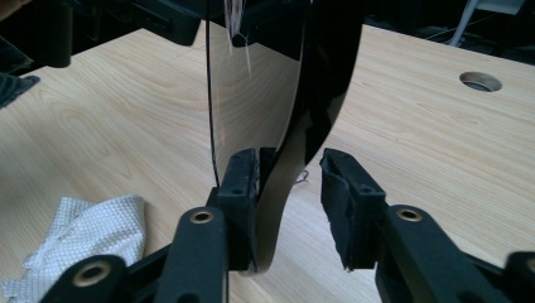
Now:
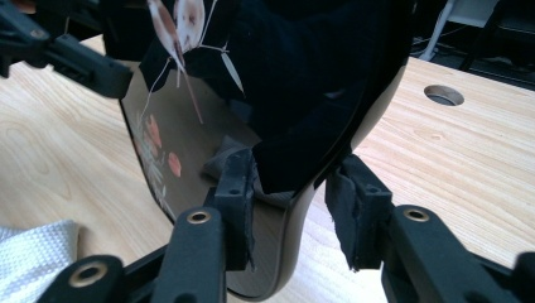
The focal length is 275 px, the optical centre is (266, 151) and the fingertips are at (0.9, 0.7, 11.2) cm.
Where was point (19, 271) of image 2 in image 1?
[101, 235]
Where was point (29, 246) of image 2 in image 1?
[106, 215]
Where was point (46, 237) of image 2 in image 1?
[119, 208]
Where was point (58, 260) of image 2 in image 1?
[132, 227]
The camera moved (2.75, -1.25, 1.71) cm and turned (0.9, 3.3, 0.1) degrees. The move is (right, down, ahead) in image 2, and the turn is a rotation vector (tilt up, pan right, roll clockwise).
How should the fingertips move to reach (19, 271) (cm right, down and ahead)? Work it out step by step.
In image 1: (101, 235)
Lens distortion: small
Without the rotation = (101, 235) rotated by (-0.9, -3.3, -0.1) degrees = (78, 243)
Parallax in x = 78 - 19 = 59 px
Pixels from centre = 78 - 266 = -188 px
Depth = (focal length × move right - pixels from centre × move ahead) / parallax = (275 × 2.75 - (-188) × 1.71) / 59 = (756.25 - (-321.48)) / 59 = 1077.73 / 59 = 18.3 cm
Right of the camera ≈ -16.6 cm
Down from the camera ≈ 8.1 cm
From the fingertips = (right, down, depth) - fingertips = (-16.6, 8.1, 18.3) - (0.9, 0.7, 11.2) = (-17.5, 7.4, 7.1) cm
Between the fingers? no
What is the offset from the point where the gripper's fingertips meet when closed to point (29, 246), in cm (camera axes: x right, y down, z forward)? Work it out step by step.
In image 1: (106, 215)
Lens distortion: small
Without the rotation = (106, 215) rotated by (-0.9, -3.3, -0.1) degrees = (83, 222)
Parallax in x = 83 - 29 = 54 px
Pixels from centre = 83 - 266 = -183 px
Depth = (focal length × move right - pixels from centre × move ahead) / parallax = (275 × 2.75 - (-183) × 1.71) / 54 = (756.25 - (-312.93)) / 54 = 1069.18 / 54 = 19.8 cm
Right of the camera = (x - centre x) × depth / focal length = (29 - 266) × 19.8 / 275 = -17.1 cm
Down from the camera = (y - centre y) × depth / focal length = (246 - 151) × 19.8 / 275 = 6.8 cm
From the fingertips = (right, down, depth) - fingertips = (-17.1, 6.8, 19.8) - (0.9, 0.7, 11.2) = (-18.0, 6.1, 8.6) cm
Between the fingers? no
